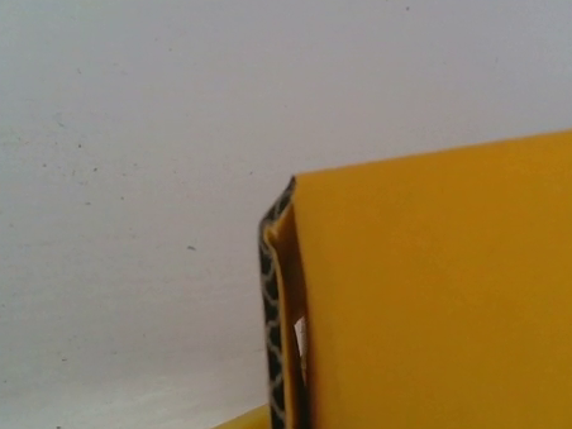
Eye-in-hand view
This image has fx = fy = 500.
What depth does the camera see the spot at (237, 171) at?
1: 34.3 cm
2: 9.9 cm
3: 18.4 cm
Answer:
3
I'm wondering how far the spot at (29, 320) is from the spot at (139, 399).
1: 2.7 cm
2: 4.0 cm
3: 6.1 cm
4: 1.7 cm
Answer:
2
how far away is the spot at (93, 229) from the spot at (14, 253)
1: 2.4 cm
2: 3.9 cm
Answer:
1
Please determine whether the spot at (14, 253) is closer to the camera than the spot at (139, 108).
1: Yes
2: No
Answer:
1
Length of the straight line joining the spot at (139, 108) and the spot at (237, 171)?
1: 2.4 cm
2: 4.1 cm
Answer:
2
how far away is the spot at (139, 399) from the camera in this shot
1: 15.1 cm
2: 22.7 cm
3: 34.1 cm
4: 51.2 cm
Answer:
1
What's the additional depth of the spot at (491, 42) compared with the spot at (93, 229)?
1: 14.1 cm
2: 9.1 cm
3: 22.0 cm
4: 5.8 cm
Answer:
2
